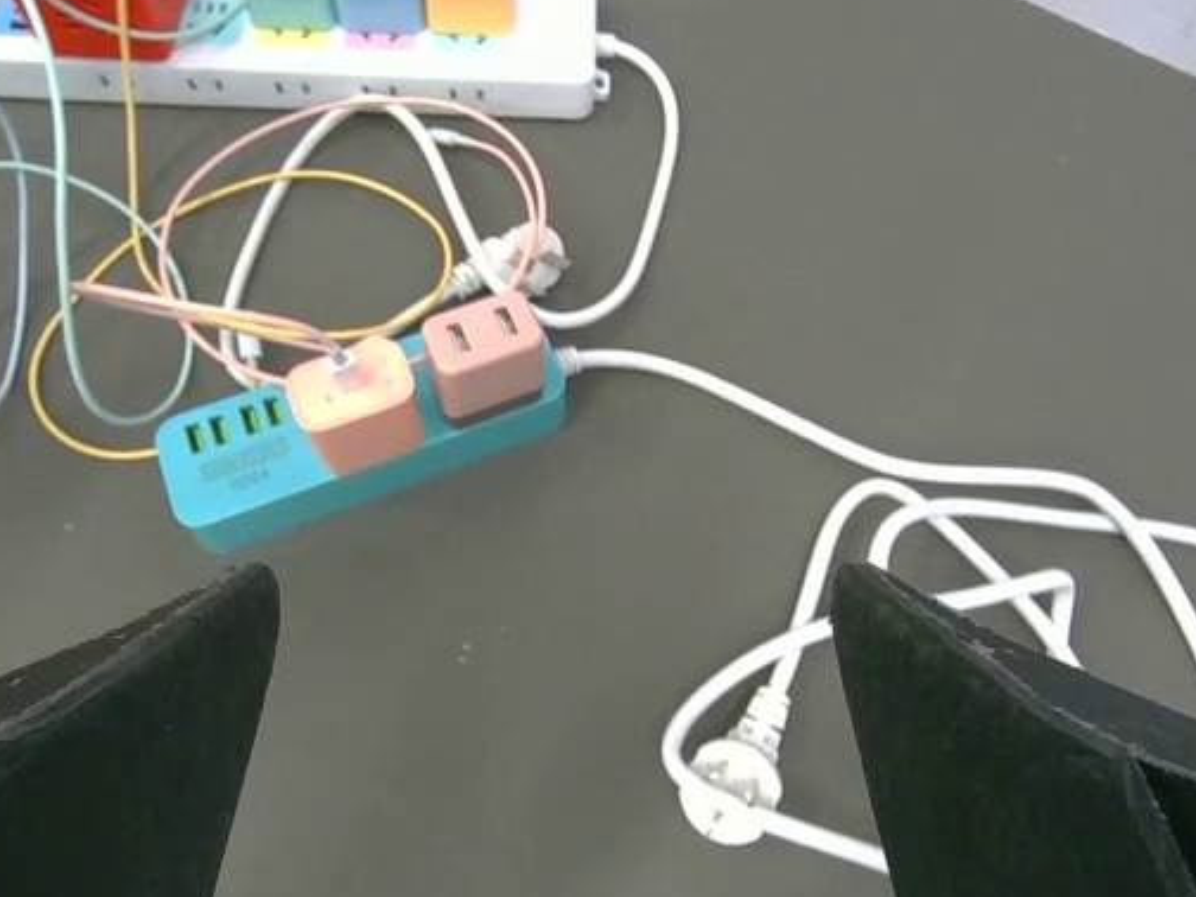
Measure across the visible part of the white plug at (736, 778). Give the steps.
True span ≈ 5.8 cm
Edge pixels: (705, 834), (784, 696)
Span in pixels = sqrt((784 - 705)^2 + (834 - 696)^2) = 159 px
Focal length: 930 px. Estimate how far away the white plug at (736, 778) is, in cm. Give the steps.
Distance from the camera = focal length * true span / span in pixels = 930 * 5.8 / 159 = 33.9 cm
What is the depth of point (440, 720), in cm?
35.0
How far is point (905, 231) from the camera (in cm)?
44.6
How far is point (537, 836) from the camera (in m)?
0.336
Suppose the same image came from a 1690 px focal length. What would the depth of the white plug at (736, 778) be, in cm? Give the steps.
Distance from the camera = focal length * true span / span in pixels = 1690 * 5.8 / 159 = 61.6 cm
